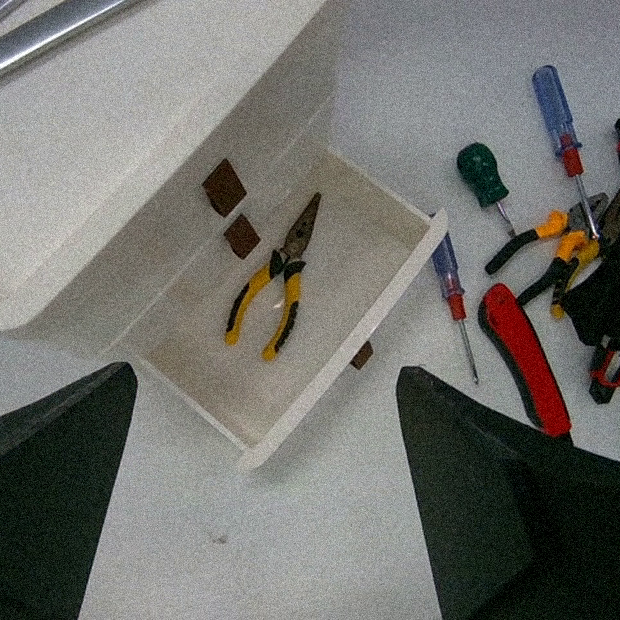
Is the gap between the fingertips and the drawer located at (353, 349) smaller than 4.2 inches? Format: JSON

{"value": false}

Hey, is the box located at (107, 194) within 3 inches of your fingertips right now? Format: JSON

{"value": false}

